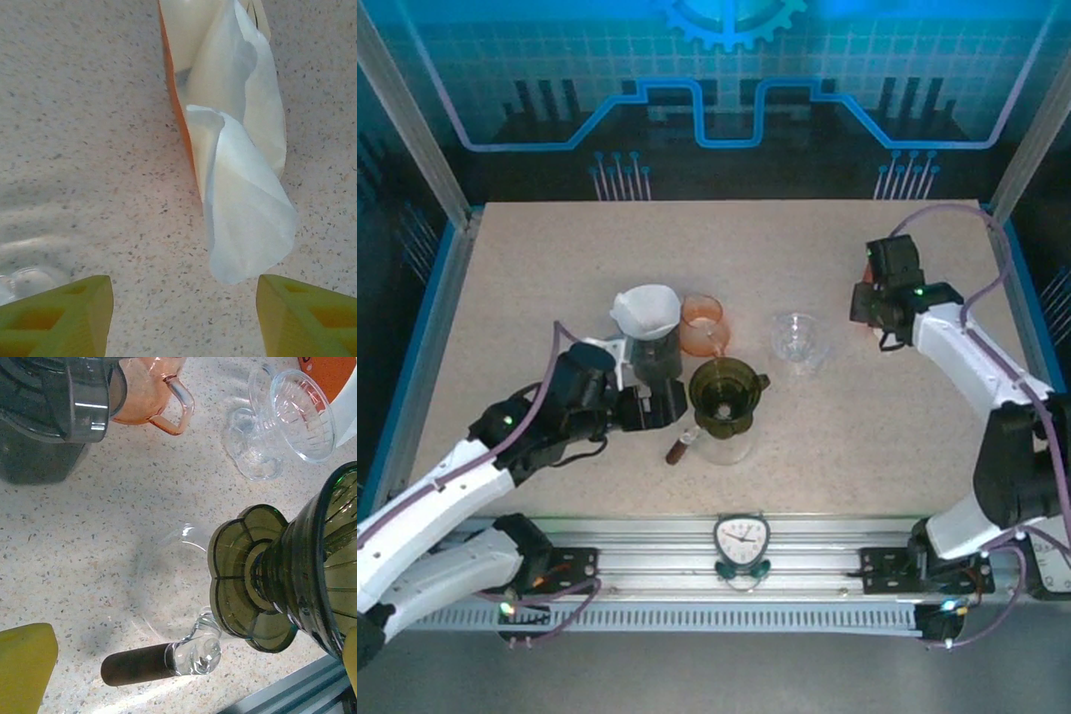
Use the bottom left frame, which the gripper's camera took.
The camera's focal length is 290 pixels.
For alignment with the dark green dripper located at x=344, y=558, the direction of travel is right.
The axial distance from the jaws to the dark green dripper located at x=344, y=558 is 8.9 centimetres.
